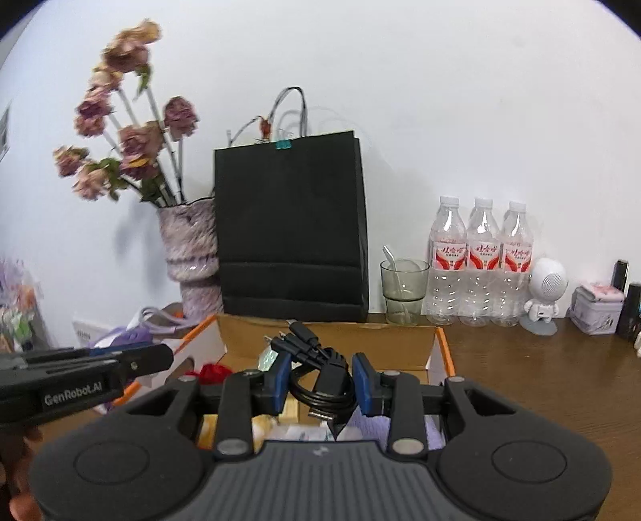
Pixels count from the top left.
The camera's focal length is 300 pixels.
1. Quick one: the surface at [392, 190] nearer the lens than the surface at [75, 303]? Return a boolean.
true
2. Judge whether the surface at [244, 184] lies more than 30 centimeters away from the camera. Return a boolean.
true
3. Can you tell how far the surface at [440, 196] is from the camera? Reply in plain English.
The surface at [440, 196] is at a depth of 45.7 centimeters.
